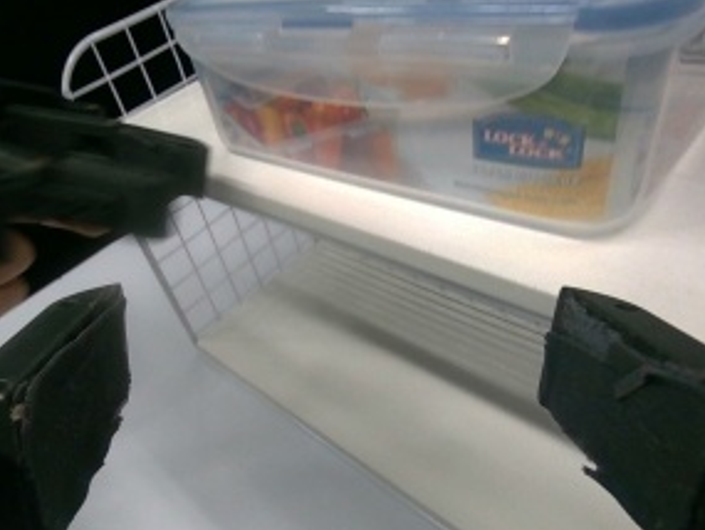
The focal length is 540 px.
Q1. Find the depth of the container.
A1. 147 mm

Q2. Find the depth of the label.
A2. 145 mm

Q3. From this photo, how wide is the label?
A3. 13 mm

